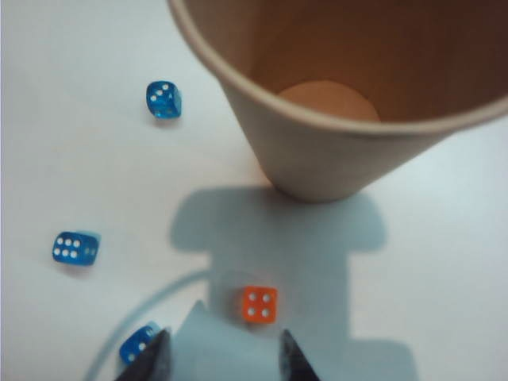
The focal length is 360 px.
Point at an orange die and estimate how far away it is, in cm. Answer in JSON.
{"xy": [259, 303], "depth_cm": 12.5}
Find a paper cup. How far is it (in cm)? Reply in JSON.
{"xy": [333, 104], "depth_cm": 15.0}
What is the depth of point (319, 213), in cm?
14.3
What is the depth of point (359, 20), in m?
0.118
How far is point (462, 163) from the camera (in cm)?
14.6
